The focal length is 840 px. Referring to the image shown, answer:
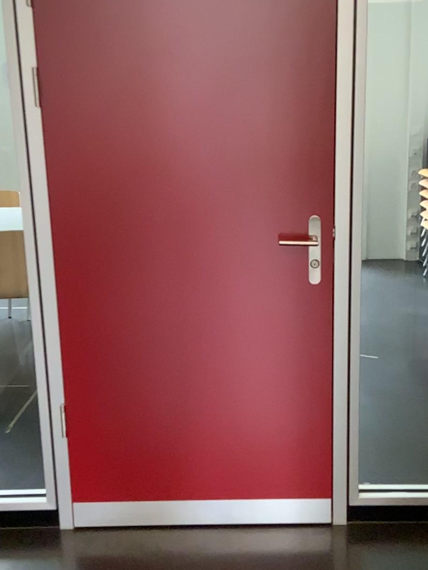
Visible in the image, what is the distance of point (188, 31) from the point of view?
2.63m

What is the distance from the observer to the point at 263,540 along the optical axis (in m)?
2.94

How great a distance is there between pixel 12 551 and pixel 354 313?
1434mm

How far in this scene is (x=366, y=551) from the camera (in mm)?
2854

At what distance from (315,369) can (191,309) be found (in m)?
0.47

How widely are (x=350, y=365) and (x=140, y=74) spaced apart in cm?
117

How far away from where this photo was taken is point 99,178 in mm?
2762

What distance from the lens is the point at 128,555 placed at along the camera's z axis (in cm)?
289

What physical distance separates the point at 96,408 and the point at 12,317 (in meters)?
1.75

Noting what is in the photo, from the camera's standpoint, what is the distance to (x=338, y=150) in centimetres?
266

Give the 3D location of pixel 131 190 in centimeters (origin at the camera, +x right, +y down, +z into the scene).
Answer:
(-27, -31, 276)

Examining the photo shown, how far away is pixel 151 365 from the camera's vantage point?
9.48 ft

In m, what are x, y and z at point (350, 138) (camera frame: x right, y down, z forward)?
(0.43, -0.46, 2.64)

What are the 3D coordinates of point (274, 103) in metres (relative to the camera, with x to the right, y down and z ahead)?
(0.19, -0.58, 2.67)

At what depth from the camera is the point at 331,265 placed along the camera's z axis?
9.03ft

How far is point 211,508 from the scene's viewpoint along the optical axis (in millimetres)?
2986
